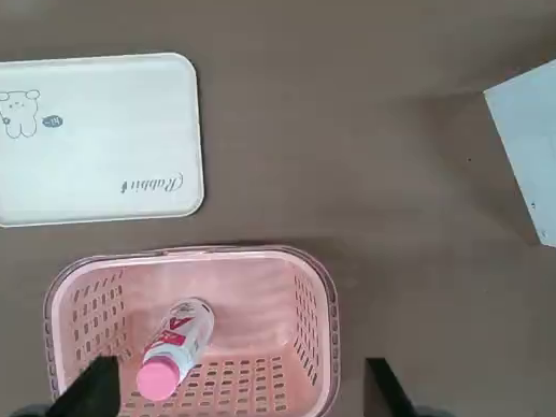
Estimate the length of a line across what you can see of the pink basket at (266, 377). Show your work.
Actual size ~ 29.8 cm
Edges: (46, 351), (338, 333)
Size in the image = sqrt((338 - 46)**2 + (351 - 333)**2) = 293 px
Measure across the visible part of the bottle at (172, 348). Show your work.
Actual size ~ 5.5 cm
Edges: (154, 336), (196, 364)
Size in the image = sqrt((196 - 154)**2 + (364 - 336)**2) = 50 px
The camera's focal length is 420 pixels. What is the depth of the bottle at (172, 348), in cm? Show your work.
Depth = focal length * actual size / size in the image = 420 * 5.5 / 50 = 46.2 cm
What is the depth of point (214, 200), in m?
0.584
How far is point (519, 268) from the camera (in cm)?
60.0
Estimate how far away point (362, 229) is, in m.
0.592
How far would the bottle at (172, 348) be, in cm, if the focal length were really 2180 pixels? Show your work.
Depth = focal length * actual size / size in the image = 2180 * 5.5 / 50 = 239.8 cm
